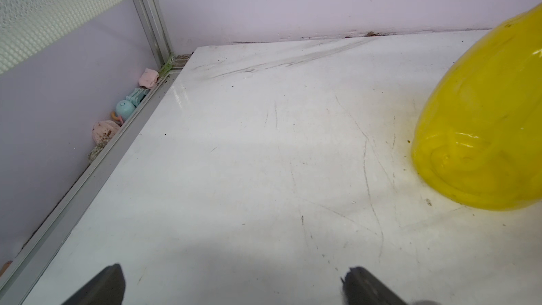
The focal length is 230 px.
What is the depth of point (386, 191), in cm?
18.7
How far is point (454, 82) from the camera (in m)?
0.148
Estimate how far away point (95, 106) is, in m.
0.335
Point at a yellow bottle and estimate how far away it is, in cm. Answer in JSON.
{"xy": [491, 148], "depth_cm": 14.0}
